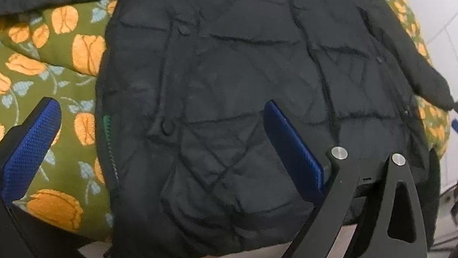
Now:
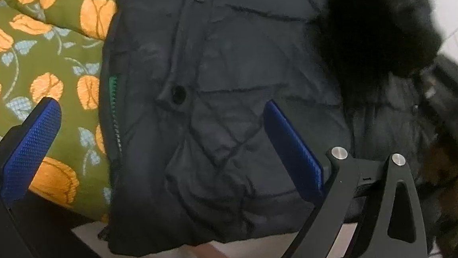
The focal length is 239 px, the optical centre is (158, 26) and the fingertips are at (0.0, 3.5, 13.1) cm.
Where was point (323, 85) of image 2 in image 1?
[309, 105]
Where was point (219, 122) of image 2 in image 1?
[207, 150]
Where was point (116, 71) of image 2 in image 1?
[109, 109]
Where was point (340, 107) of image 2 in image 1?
[326, 123]
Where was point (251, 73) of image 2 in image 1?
[236, 102]
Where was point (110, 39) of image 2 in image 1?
[101, 77]
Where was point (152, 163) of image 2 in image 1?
[146, 190]
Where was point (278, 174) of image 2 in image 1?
[265, 191]
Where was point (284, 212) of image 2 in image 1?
[273, 226]
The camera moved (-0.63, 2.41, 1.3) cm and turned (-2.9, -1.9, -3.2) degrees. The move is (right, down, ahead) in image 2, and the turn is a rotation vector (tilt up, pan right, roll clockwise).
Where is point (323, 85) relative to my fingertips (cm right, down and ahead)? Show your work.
Match in image 1: (309, 105)
Lens distortion: too large to triangulate
Estimated depth ≈ 21.6 cm
Right of the camera ≈ 18.5 cm
Down from the camera ≈ 6.6 cm
Offset = (right, down, depth) - fingertips = (18.5, 6.6, 21.6) - (0.0, 3.5, 13.1) = (18.5, 3.1, 8.5) cm
Between the fingers? no
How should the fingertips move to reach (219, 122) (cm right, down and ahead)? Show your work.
Match in image 1: (207, 150)
Lens distortion: too large to triangulate
Estimated depth ≈ 18.7 cm
Right of the camera ≈ 5.2 cm
Down from the camera ≈ 8.2 cm
Offset = (right, down, depth) - fingertips = (5.2, 8.2, 18.7) - (0.0, 3.5, 13.1) = (5.2, 4.7, 5.6) cm
Between the fingers? no
